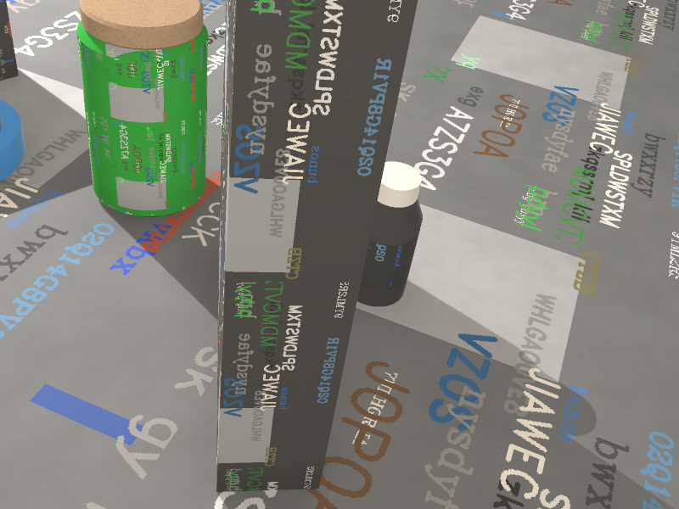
(1) Is it the surface at (x=269, y=322) or the jar at (x=145, y=102) that's closer to the camera?
Solution: surface at (x=269, y=322)
(2) farther from camera: the bottle at (x=392, y=236) or the surface at (x=277, y=99)?
Solution: bottle at (x=392, y=236)
(3) What's the distance from my viewpoint to the surface at (x=578, y=260) (inches)?
Solution: 22.8
(4) Compute the depth of the surface at (x=255, y=473) in camera coordinates. [inches]
Solution: 15.3
(5) Guess how far the surface at (x=448, y=230) is from the lens. [inches]
Solution: 23.1
(6) What's the depth to the surface at (x=121, y=204) (inches)?
Solution: 21.3
(7) Please tell me the depth of the surface at (x=245, y=106) as seen from the camera. [inches]
Solution: 9.7
